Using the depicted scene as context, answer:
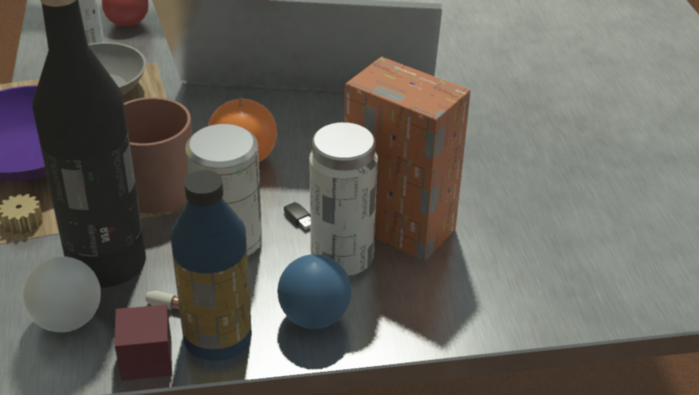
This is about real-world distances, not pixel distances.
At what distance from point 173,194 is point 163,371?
0.225 metres

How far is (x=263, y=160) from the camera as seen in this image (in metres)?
1.124

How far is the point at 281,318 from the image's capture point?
939mm

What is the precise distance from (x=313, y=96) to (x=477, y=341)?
42.4cm

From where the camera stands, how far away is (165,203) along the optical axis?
1.046 m

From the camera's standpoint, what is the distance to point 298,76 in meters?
1.204

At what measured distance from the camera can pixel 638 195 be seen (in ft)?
3.570

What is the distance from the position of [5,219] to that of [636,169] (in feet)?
2.182

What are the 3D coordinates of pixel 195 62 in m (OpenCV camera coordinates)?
(-0.178, -0.156, 1.190)

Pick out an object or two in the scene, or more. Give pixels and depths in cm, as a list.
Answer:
- ball (61, 294): 87.9 cm
- mug (158, 158): 100.9 cm

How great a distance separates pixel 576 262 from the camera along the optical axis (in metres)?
1.004

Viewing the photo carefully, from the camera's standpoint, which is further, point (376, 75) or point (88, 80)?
point (376, 75)

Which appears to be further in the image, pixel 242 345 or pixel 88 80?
pixel 242 345

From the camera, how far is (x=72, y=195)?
0.897 meters

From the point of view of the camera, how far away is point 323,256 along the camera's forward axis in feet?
2.998

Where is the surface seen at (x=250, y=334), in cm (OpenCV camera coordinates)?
(-8.8, 12.2, 91.5)

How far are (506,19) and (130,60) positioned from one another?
49.9 centimetres

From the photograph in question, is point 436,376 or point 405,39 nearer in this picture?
point 436,376
